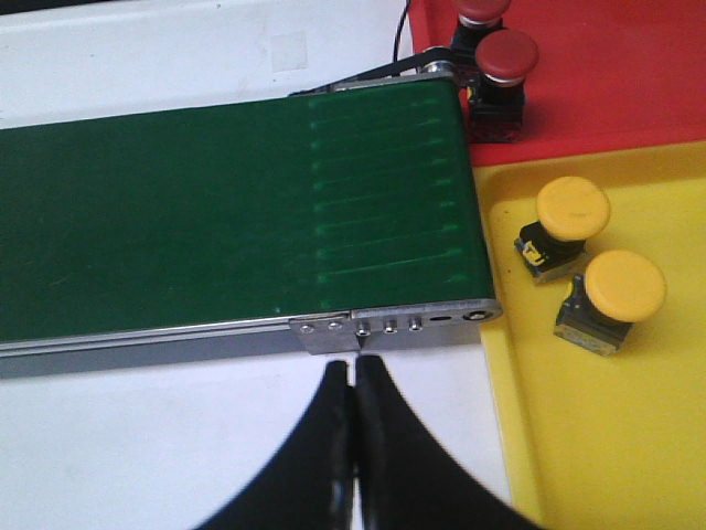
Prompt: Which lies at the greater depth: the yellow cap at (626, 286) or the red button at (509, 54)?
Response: red button

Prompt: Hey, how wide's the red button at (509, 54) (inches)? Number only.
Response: 1.4

